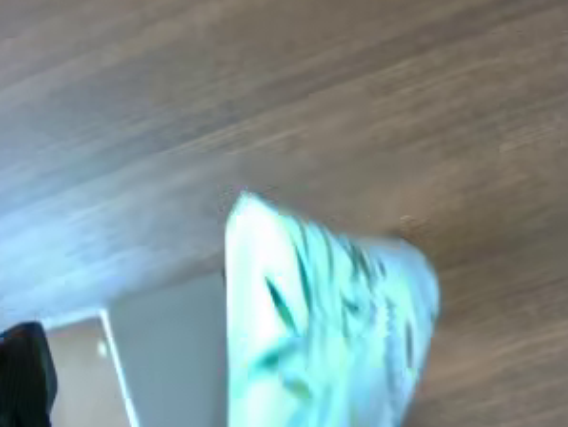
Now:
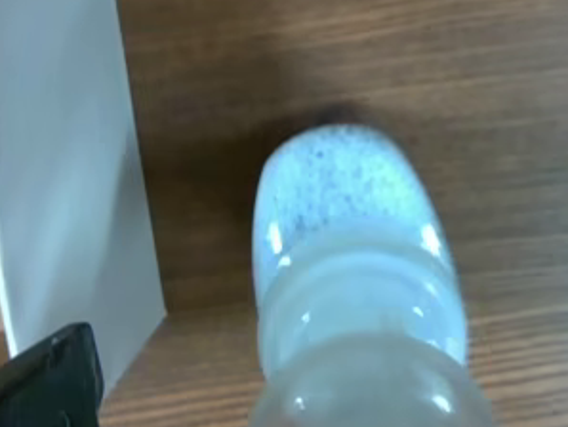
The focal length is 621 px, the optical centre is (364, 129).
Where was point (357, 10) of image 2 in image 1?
[443, 365]
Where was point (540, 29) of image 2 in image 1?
out of view
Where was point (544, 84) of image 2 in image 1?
out of view
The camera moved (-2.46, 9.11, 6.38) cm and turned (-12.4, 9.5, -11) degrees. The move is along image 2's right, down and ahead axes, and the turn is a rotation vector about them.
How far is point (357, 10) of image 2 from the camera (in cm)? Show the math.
Match in image 1: (443, 365)
Lens distortion: small
Corrected for the turn = (443, 365) rotated by (12.4, -9.5, 11) degrees = (307, 221)
Parallax in y = 221 - 10 = 211 px
Pixels from centre = 221 - 129 = 92 px
Depth = (focal length * move down - pixels from centre * move ahead) / parallax = (621 * 9.11 - 92 * 6.38) / 211 = (5657.31 - 586.96) / 211 = 5070.35 / 211 = 24.0 cm
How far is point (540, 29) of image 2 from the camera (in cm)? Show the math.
Match in image 1: out of view, so can't triangulate
Depth: about 24.0 cm
